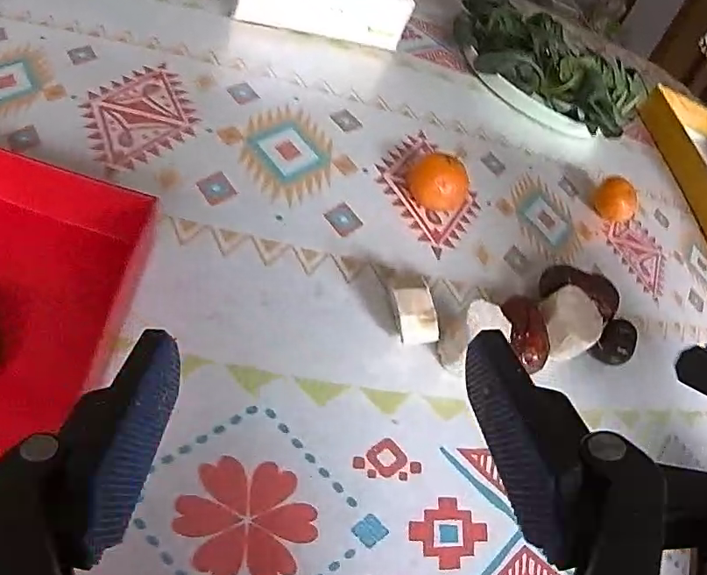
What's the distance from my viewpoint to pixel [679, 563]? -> 0.234m
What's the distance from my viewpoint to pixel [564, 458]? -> 0.079m
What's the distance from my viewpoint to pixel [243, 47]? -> 0.356m
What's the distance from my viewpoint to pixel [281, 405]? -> 0.222m
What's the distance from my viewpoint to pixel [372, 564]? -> 0.196m
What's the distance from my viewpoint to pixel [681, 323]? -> 0.349m
